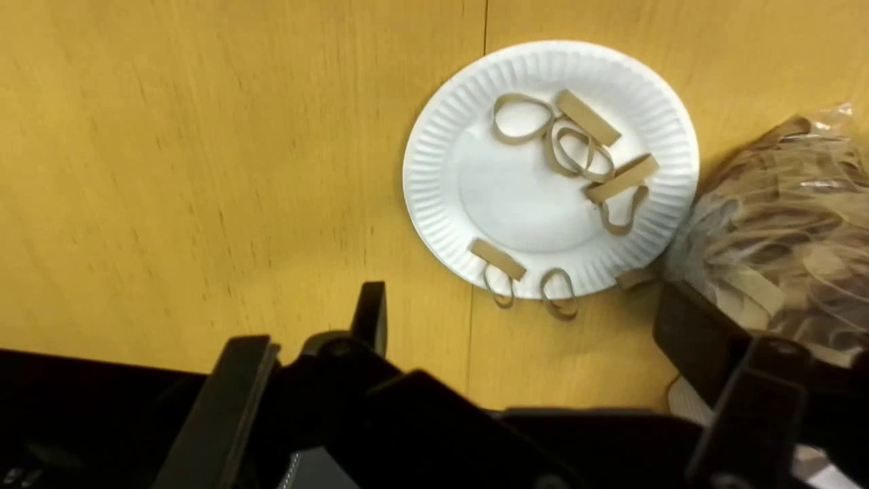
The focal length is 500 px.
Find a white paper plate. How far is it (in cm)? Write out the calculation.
Location: (523, 197)
Edges: (406, 204), (695, 135)
Size in pixels = sqrt((695 - 406)**2 + (204 - 135)**2) = 297 px
Real size ~ 22.9 cm
Distance from the camera = focal length * real size / size in pixels = 500 * 22.9 / 297 = 38.6 cm
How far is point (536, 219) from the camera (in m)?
0.43
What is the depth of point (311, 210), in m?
0.47
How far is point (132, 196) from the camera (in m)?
0.49
